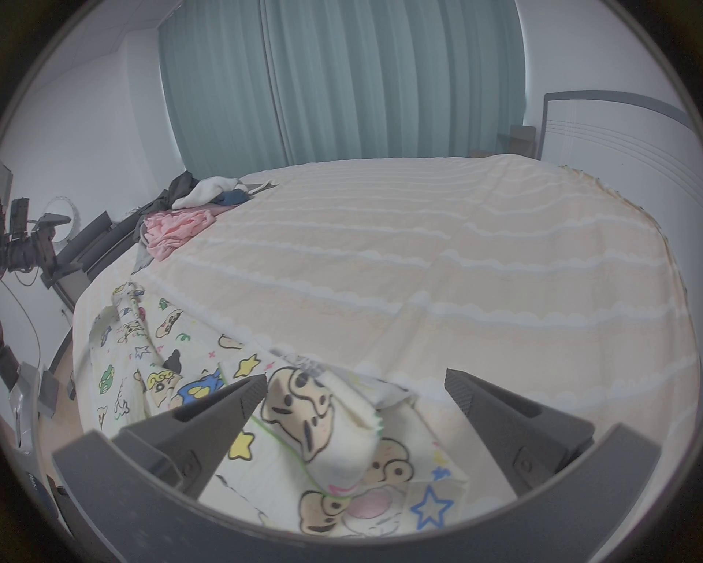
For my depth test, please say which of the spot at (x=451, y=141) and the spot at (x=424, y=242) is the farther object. The spot at (x=451, y=141).
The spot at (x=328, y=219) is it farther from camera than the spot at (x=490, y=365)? Yes.
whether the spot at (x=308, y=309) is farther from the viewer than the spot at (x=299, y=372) Yes.
